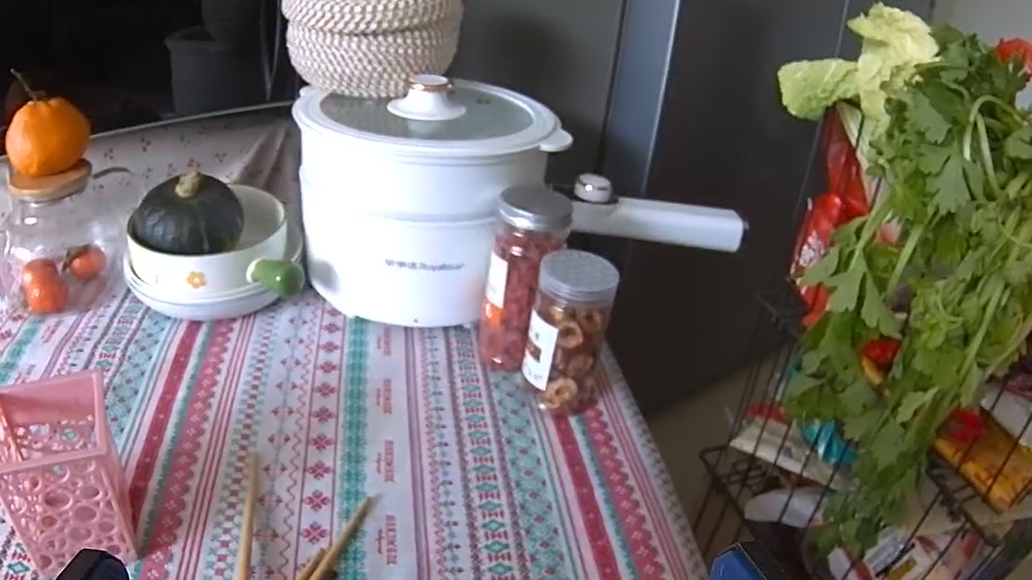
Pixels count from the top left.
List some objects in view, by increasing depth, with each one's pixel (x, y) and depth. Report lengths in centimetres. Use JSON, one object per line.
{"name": "glass jar", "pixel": [570, 316], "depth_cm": 49.2}
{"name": "glass jar", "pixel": [535, 222], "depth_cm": 50.8}
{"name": "orange fruit", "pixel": [47, 136], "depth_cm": 53.0}
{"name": "dark green pumpkin", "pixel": [195, 213], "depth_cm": 57.7}
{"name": "glass jar", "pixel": [64, 242], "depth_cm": 59.8}
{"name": "white bowl", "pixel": [264, 234], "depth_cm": 62.4}

